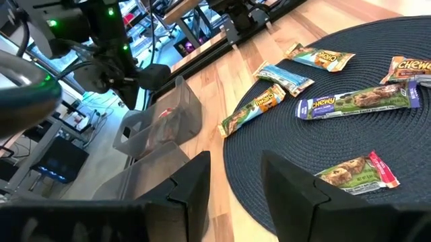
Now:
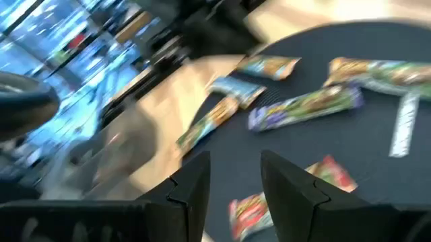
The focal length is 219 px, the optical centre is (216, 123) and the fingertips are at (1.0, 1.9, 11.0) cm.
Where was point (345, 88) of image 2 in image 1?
[403, 87]
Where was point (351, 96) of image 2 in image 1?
[408, 96]
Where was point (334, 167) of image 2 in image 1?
[377, 163]
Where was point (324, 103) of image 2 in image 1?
[377, 101]
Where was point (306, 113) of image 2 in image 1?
[356, 109]
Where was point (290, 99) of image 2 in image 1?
[340, 94]
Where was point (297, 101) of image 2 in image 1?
[347, 96]
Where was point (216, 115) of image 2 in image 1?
[262, 102]
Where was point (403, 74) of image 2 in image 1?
out of view
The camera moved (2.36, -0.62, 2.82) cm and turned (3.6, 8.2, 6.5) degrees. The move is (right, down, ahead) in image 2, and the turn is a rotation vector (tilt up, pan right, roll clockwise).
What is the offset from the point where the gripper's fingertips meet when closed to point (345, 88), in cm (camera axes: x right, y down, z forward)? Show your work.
In image 1: (403, 87)
Lens distortion: small
Without the rotation = (403, 87) rotated by (-3.6, -8.2, -6.5) degrees = (349, 87)
Parallax in x = 349 - 345 = 4 px, too small to triangulate
Depth by eye ≈ 27.1 cm
Right of the camera = (x - centre x) * depth / focal length = (345 - 216) * 27.1 / 219 = 16.0 cm
Down from the camera = (y - centre y) * depth / focal length = (88 - 123) * 27.1 / 219 = -4.3 cm
Offset = (right, down, depth) - fingertips = (16.0, -4.3, 27.1) - (1.0, 1.9, 11.0) = (15.0, -6.2, 16.1) cm
Between the fingers? no
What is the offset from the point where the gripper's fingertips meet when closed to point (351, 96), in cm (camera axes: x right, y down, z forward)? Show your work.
In image 1: (408, 96)
Lens distortion: small
Without the rotation = (408, 96) rotated by (-3.6, -8.2, -6.5) degrees = (354, 94)
Parallax in x = 354 - 351 = 3 px, too small to triangulate
Depth by eye ≈ 26.0 cm
Right of the camera = (x - centre x) * depth / focal length = (351 - 216) * 26.0 / 219 = 16.0 cm
Down from the camera = (y - centre y) * depth / focal length = (96 - 123) * 26.0 / 219 = -3.2 cm
Offset = (right, down, depth) - fingertips = (16.0, -3.2, 26.0) - (1.0, 1.9, 11.0) = (15.0, -5.1, 15.0) cm
Between the fingers? no
